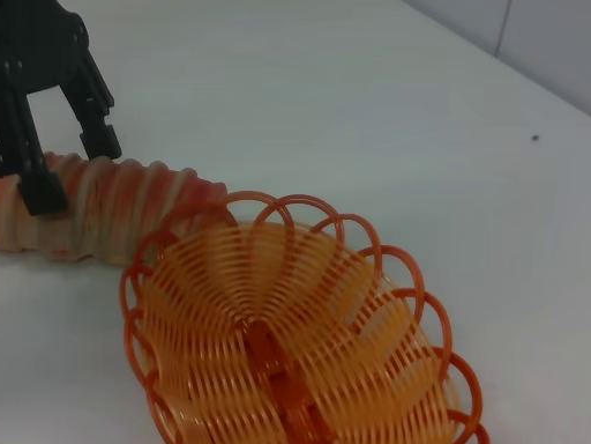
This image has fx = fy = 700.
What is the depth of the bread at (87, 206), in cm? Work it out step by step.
True size ≈ 5.3 cm
Edges: (82, 259), (92, 161)
Size in pixels = √((92 - 82)² + (259 - 161)²) = 99 px
Depth = focal length × true size / size in pixels = 700 × 5.3 / 99 = 37.5 cm
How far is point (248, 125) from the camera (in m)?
0.487
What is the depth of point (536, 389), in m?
0.307
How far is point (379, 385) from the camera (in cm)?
28.3
